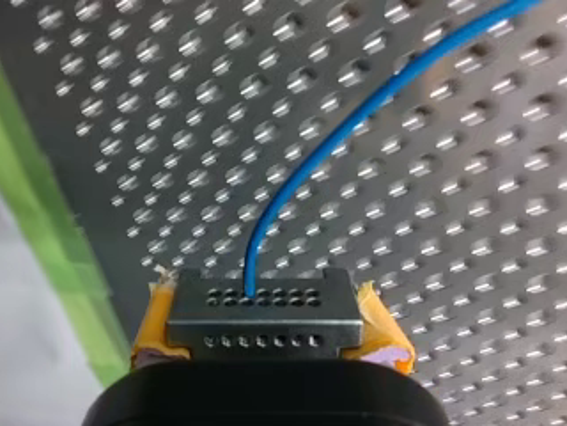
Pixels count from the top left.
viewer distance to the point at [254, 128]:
8.7 inches
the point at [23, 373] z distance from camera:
16.3 inches
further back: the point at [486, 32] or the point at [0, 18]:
the point at [0, 18]
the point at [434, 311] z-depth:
9.9 inches
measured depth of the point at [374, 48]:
7.5 inches
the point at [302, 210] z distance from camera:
9.4 inches
